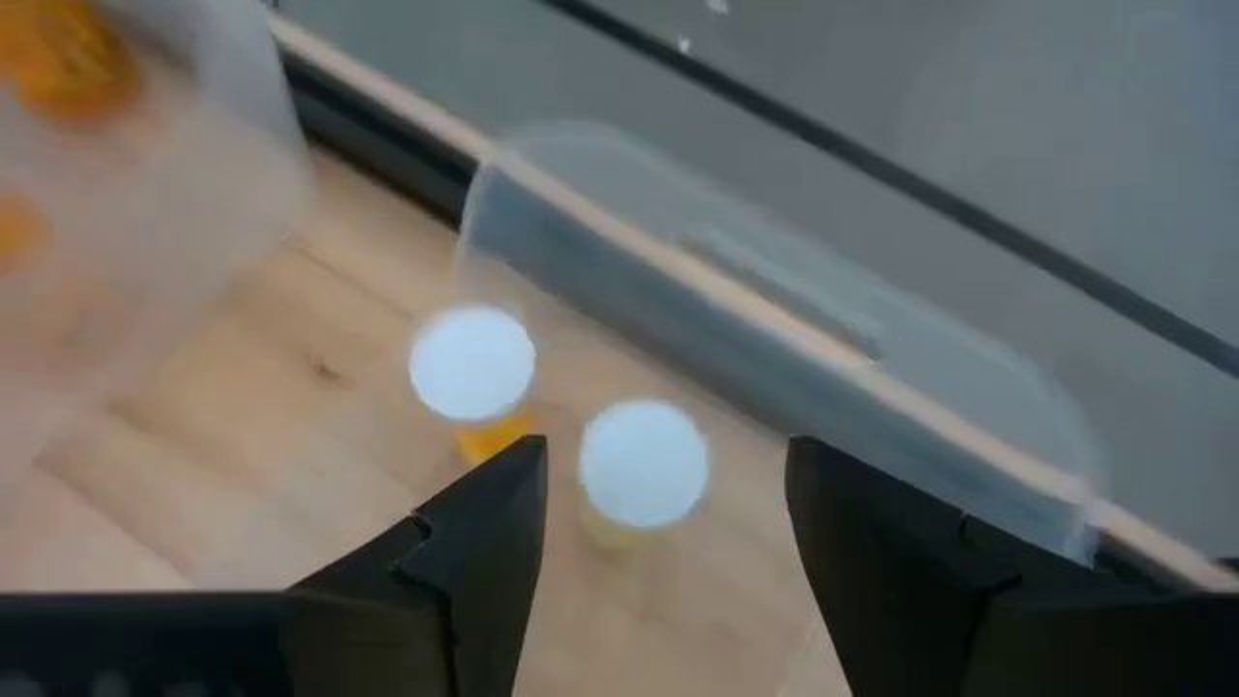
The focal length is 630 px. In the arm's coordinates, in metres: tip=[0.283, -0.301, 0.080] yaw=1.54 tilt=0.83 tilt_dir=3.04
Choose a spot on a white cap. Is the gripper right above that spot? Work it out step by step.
White cap: pixel (471, 357)
Where the gripper would land: (669, 478)
Gap right in the image ≈ -0.041 m
Gap up in the image ≈ 0.025 m
Image right, in the arm's axes = (cos(yaw), sin(yaw)) = (cos(1.54), sin(1.54)) = (0.031, 1.000)
Image up, in the arm's axes = (-sin(yaw), cos(yaw)) = (-1.000, 0.031)
Move = gap right * image right + gap up * image up = -0.041 * (0.031, 1.000) + 0.025 * (-1.000, 0.031) = (-0.026, -0.040) m
New position = tip + move = (0.283, -0.301) + (-0.026, -0.040) = (0.257, -0.341) m
Distance to move = sqrt((-0.026)^2 + (-0.040)^2) = 0.048 m
Lined up (within 0.02 m)? 0.048 >= 0.02, so no
